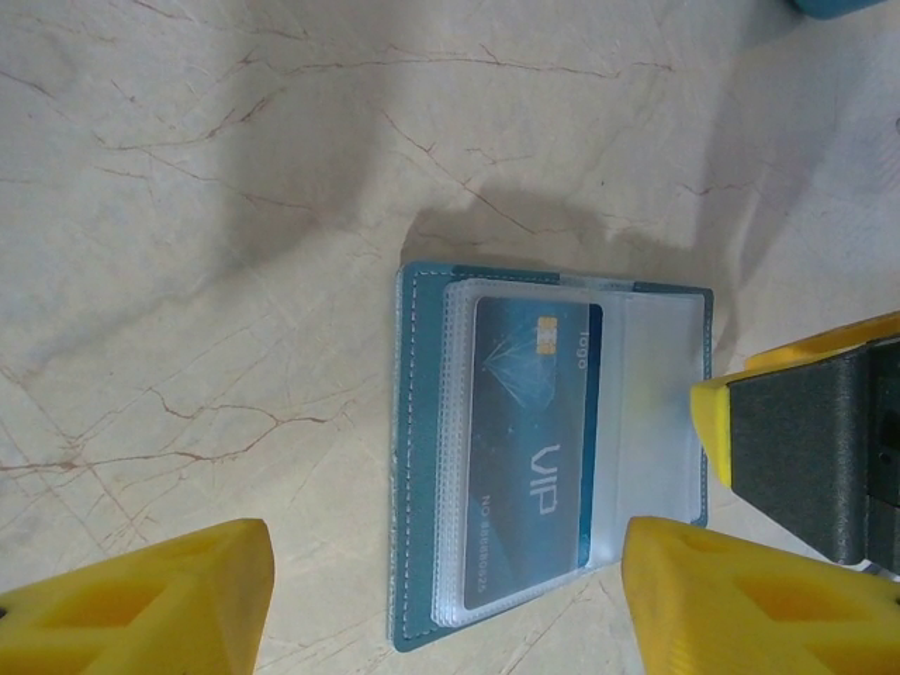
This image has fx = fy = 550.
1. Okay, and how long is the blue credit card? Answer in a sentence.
Along its longest axis, the blue credit card measures 86 mm.
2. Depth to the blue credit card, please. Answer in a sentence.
From the viewpoint of this photo, the blue credit card is 163 mm away.
